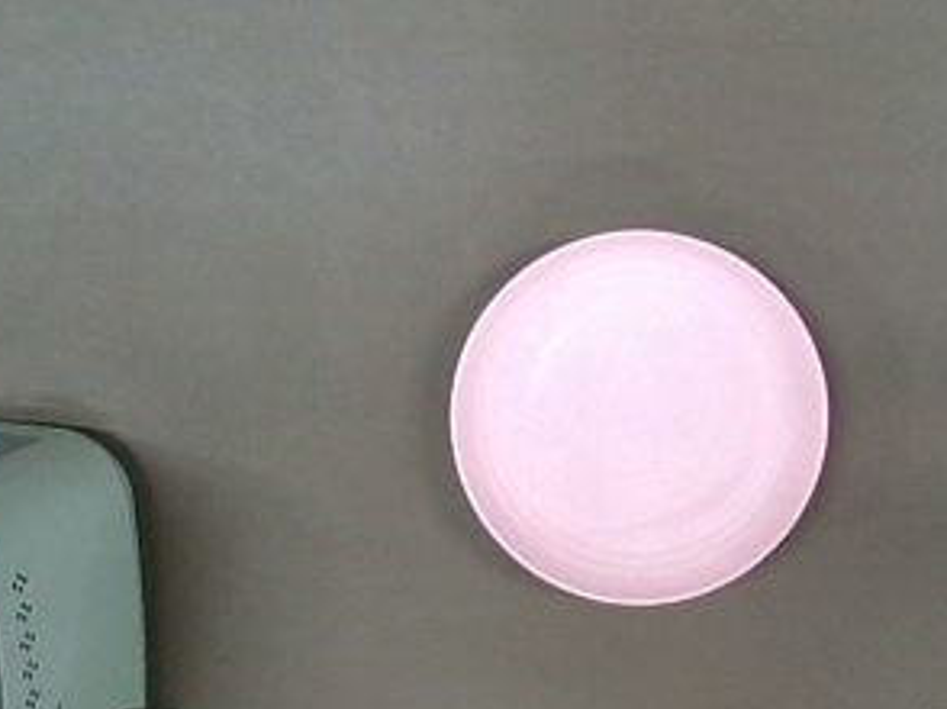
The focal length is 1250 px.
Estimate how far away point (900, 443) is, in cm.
68.3
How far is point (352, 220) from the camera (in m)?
0.668
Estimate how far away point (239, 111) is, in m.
0.661
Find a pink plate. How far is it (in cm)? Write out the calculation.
Pixel: (639, 401)
Opposite edges: (452, 418), (826, 418)
Span in the image = 826 − 452 = 374 px
Actual span ≈ 19.8 cm
Distance = focal length × actual span ÷ span in the image = 1250 × 19.8 ÷ 374 = 66.2 cm
